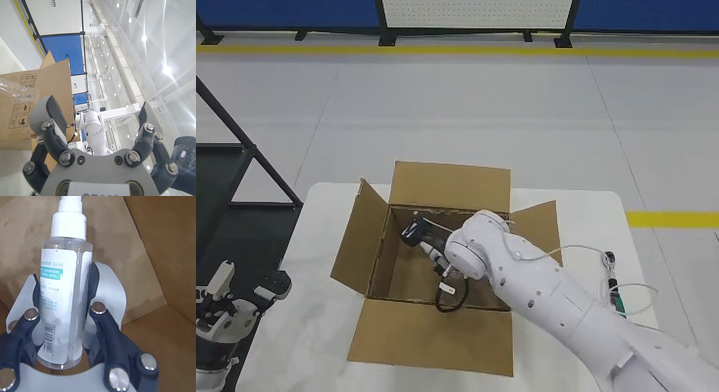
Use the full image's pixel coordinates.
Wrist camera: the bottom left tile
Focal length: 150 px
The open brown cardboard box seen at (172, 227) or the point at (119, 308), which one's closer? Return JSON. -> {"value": "point at (119, 308)"}
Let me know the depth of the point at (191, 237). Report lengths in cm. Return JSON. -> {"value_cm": 12.2}
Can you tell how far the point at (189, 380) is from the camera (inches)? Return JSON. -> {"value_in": 7.0}
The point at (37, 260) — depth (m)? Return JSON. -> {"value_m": 0.192}
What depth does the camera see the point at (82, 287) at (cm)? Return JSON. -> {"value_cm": 10.2}
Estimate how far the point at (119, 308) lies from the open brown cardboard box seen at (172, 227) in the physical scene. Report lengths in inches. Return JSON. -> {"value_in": 3.7}
